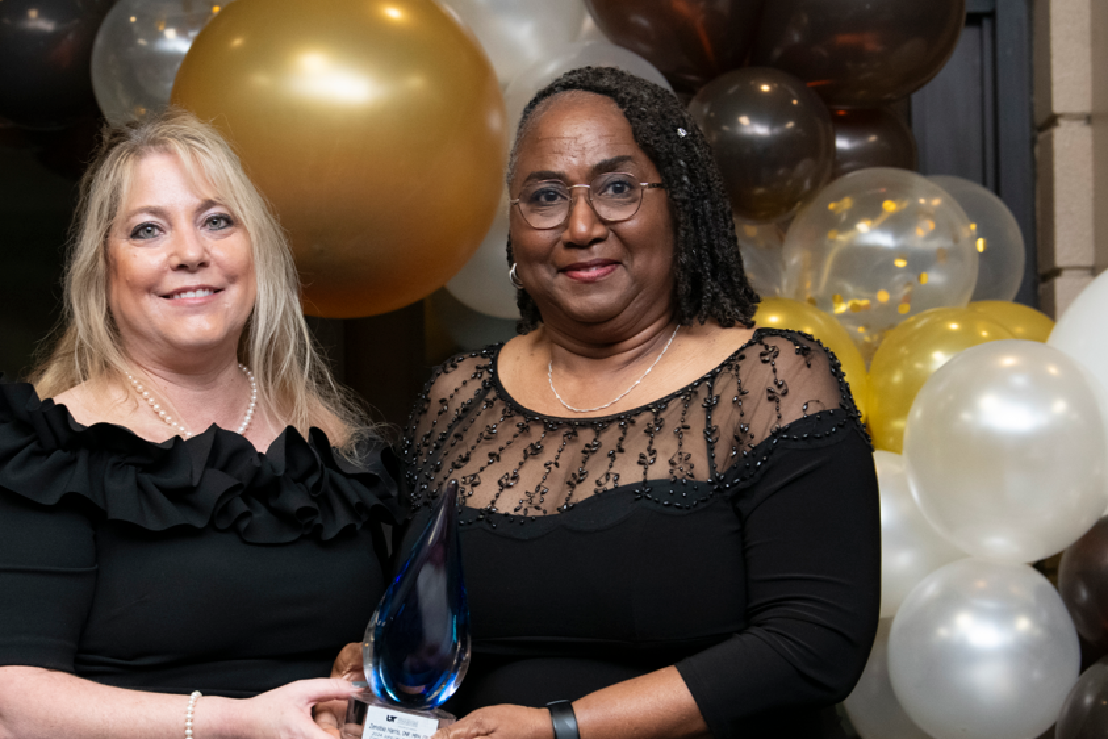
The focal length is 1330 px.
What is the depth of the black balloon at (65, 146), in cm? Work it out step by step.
Edges: (96, 111), (58, 175)
True size ~ 15.6 cm
Size in pixels = sqrt((96 - 58)**2 + (175 - 111)**2) = 74 px
Depth = focal length * true size / size in pixels = 1330 * 15.6 / 74 = 280.4 cm
